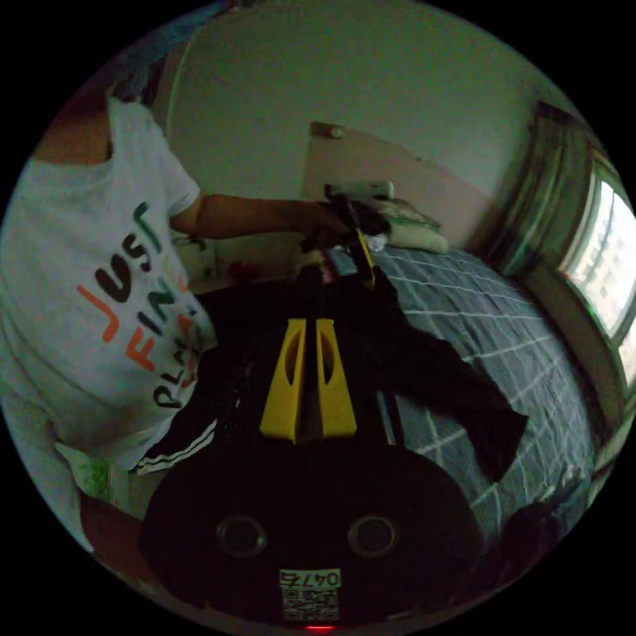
Prompt: How far away from the viewer does the spot at pixel column 483, row 268 sit? A rough figure will do.
Response: 48 in

Prompt: How far are the spot at pixel column 483, row 268 and the spot at pixel column 240, row 279 from each other? A rough figure will do.
Response: 83 in

Prompt: Camera-to-spot at pixel column 240, row 279 range? A rough figure will do.
Response: 57 in

Prompt: Tell me whether the spot at pixel column 429, row 297 is closer to the camera than the spot at pixel column 459, row 209.
Response: yes

Prompt: Kindly provide the distance between the spot at pixel column 424, row 184 and the spot at pixel column 468, row 311. A rough figure will do.
Response: 44 in

Prompt: Is it more than 90 in from the camera to the spot at pixel column 444, row 197?
Response: no

